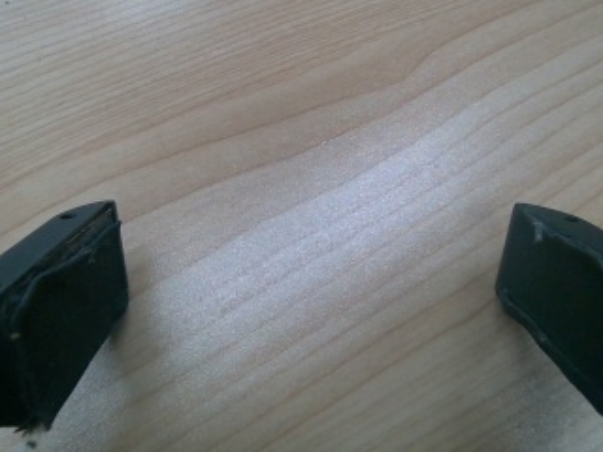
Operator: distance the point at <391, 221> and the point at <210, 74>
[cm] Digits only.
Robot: 8.5
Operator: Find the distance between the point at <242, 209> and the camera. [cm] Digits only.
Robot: 13.3
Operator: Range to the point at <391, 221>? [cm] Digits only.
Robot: 13.4
